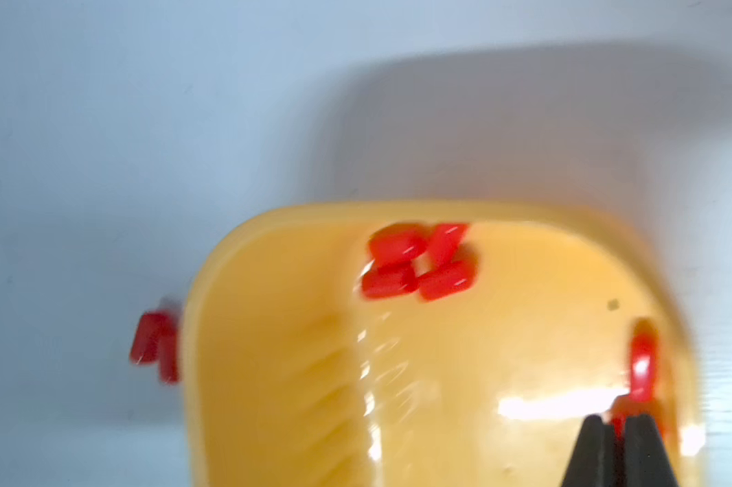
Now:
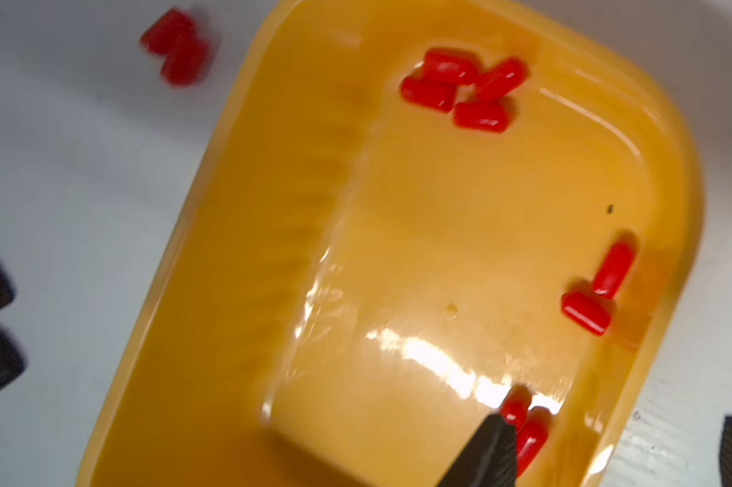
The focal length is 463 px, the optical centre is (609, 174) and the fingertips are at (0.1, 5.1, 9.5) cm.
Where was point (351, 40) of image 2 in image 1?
[284, 283]
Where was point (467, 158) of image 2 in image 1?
[456, 322]
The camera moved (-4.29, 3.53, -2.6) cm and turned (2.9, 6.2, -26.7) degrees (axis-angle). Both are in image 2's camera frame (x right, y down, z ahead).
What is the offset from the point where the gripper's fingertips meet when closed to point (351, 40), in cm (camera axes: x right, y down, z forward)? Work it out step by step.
Match in image 1: (284, 283)
Lens distortion: small
With the camera's turn undone = (284, 283) rotated by (-2.9, -6.2, 26.7) degrees = (180, 132)
Disparity in x = 180 − 351 = -171 px
Pixels from centre = 180 − 609 = -429 px
Depth = (focal length × move right − pixels from centre × move ahead) ÷ disparity = (463 × (-4.29) − (-429) × (-2.6)) ÷ (-171) = (-1986.27 − 1115.4) ÷ (-171) = -3101.67 ÷ (-171) = 18.1 cm
Right of the camera ≈ -10.1 cm
Down from the camera ≈ -5.0 cm
Offset = (right, down, depth) − fingertips = (-10.1, -5.0, 18.1) − (0.1, 5.1, 9.5) = (-10.2, -10.1, 8.6) cm
Between the fingers? no
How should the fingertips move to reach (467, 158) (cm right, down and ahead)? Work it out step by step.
Match in image 1: (456, 322)
Lens distortion: small
With the camera's turn undone = (456, 322) rotated by (-2.9, -6.2, 26.7) degrees = (337, 253)
Disparity in x = 337 − 467 = -130 px
Pixels from centre = 337 − 609 = -272 px
Depth = (focal length × move right − pixels from centre × move ahead) ÷ disparity = (463 × (-4.29) − (-272) × (-2.6)) ÷ (-130) = (-1986.27 − 707.2) ÷ (-130) = -2693.47 ÷ (-130) = 20.7 cm
Right of the camera = (x − centre x) × depth ÷ focal length = (467 − 609) × 20.7 ÷ 463 = -6.3 cm
Down from the camera = (y − centre y) × depth ÷ focal length = (158 − 174) × 20.7 ÷ 463 = -0.7 cm
Offset = (right, down, depth) − fingertips = (-6.3, -0.7, 20.7) − (0.1, 5.1, 9.5) = (-6.4, -5.8, 11.2) cm
Between the fingers? no
